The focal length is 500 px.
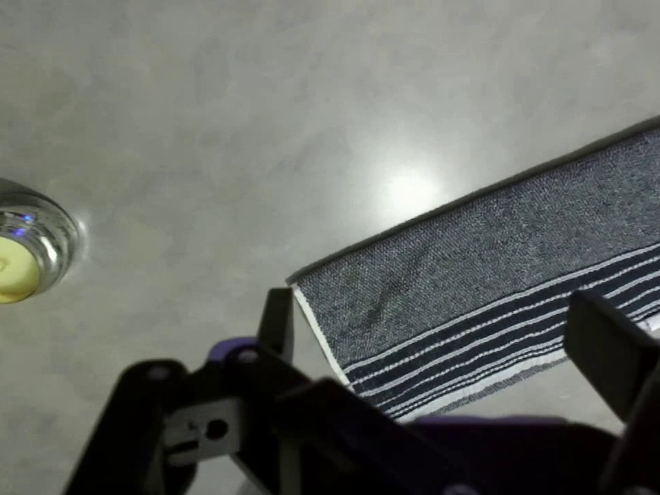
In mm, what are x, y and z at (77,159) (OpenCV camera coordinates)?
(-207, -72, 419)

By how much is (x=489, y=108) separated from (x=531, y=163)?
0.07 metres

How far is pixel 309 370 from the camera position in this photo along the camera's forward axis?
0.54 metres

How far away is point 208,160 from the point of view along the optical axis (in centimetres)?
43.4

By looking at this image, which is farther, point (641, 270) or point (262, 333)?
point (641, 270)

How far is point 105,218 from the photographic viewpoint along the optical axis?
44.2 cm

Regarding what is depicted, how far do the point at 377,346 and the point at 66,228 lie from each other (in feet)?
1.02

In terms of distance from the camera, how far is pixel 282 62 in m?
0.41

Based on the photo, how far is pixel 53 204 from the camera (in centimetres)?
43.1

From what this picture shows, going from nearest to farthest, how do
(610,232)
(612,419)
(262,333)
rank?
(262,333)
(610,232)
(612,419)

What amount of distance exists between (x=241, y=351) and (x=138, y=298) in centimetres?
39.7

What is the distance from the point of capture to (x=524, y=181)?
48.3 cm

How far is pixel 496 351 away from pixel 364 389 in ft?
0.50

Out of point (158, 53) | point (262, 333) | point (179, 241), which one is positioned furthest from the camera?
point (179, 241)

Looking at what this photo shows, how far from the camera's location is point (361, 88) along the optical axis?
1.402ft

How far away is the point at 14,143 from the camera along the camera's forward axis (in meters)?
0.41

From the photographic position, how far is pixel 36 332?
47.7cm

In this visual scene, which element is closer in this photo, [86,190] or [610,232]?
[86,190]

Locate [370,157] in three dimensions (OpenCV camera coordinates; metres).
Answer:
(0.037, -0.081, 0.453)

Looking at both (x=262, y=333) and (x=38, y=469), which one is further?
(x=38, y=469)

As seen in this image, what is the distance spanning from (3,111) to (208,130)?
0.15 meters

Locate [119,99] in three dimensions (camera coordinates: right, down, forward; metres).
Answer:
(-0.166, -0.118, 0.405)

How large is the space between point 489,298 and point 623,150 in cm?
19.2
